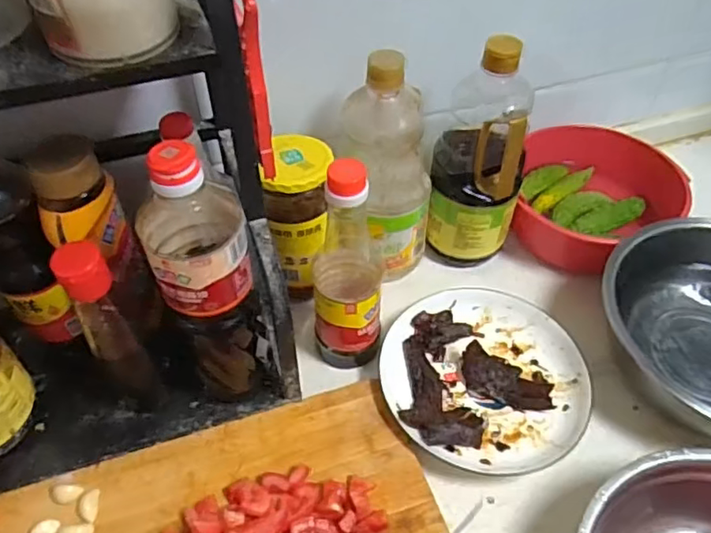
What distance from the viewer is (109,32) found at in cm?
32.7

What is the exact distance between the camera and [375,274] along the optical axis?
1.777 feet

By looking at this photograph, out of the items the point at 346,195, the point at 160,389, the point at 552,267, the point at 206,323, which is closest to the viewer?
the point at 346,195

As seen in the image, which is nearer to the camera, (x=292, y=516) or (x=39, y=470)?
(x=292, y=516)

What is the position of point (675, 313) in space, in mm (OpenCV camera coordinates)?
(348, 51, 642)

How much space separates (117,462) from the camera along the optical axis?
525mm

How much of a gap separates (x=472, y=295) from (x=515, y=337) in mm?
64

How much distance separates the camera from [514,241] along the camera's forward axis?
2.363 feet

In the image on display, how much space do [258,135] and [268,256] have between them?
9.3 cm

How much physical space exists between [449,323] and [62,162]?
1.318 feet

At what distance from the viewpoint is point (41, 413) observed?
553 mm

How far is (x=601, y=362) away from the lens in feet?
2.02

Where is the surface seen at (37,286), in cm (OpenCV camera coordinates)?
(-28.4, 1.8, 51.9)

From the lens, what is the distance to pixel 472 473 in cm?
54.9

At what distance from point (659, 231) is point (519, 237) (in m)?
0.16

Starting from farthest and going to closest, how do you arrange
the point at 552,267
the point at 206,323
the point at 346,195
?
the point at 552,267
the point at 206,323
the point at 346,195

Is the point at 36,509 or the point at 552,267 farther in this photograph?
the point at 552,267

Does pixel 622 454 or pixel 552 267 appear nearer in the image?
pixel 622 454

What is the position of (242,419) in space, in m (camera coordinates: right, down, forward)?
(-0.108, 0.145, 0.556)

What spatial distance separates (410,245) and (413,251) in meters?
0.01

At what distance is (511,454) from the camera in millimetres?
546

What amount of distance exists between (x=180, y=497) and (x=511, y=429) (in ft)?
1.02

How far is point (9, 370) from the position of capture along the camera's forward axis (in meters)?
0.50
